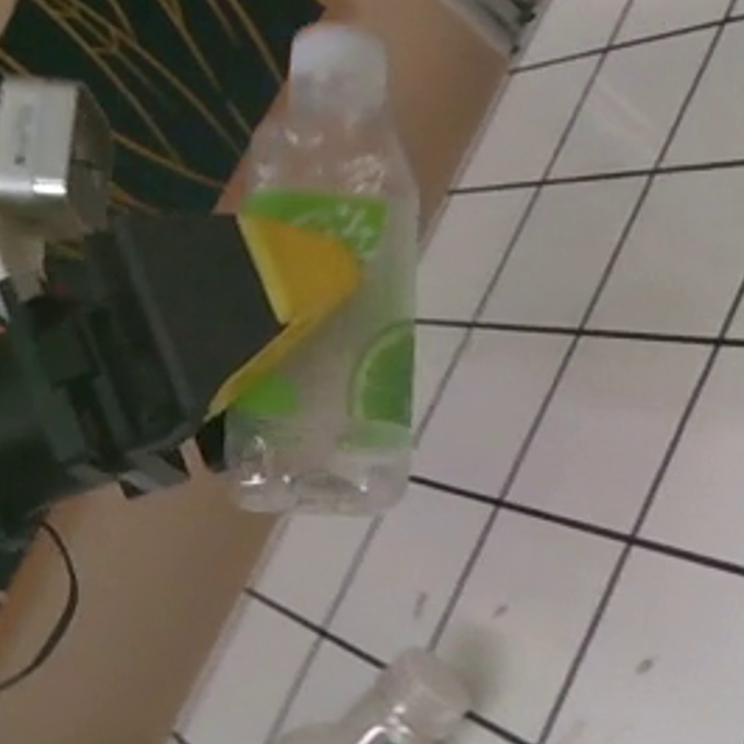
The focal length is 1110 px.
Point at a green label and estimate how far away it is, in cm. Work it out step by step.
Position in the image: (353, 219)
Edges: (276, 191), (382, 234)
Span in pixels = sqrt((382 - 276)**2 + (234 - 191)**2) = 114 px
Actual span ~ 3.6 cm
Depth = focal length * actual span / span in pixels = 1110 * 3.6 / 114 = 35.1 cm
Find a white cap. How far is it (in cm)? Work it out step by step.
Position in the image: (328, 51)
Edges: (296, 43), (386, 72)
Span in pixels = sqrt((386 - 296)**2 + (72 - 43)**2) = 95 px
Actual span ~ 3.1 cm
Depth = focal length * actual span / span in pixels = 1110 * 3.1 / 95 = 36.2 cm
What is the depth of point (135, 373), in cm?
31.2
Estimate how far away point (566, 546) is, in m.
0.515
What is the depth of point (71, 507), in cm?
70.9
